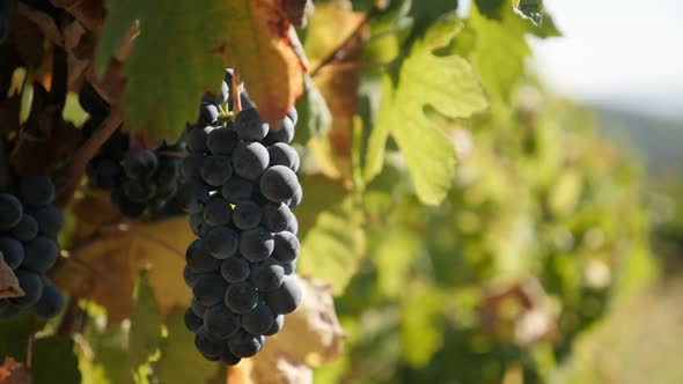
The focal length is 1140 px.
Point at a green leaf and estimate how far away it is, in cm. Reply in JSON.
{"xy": [413, 120], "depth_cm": 58.2}
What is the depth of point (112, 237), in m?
0.583
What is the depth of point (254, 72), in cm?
43.4
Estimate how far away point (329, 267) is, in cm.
65.7
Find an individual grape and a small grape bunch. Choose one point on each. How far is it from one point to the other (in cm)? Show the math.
Individual grape: pixel (278, 184), depth ≈ 44.4 cm
Small grape bunch: pixel (240, 229), depth ≈ 44.8 cm
Gap across the image ≈ 2.3 cm
Depth gap = 44.8 − 44.4 = 0.4 cm
Distance = √(gap across the image² + depth gap²) = √(2.3² + 0.4²) = 2.3 cm
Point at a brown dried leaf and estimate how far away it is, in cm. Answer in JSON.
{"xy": [124, 258], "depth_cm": 58.3}
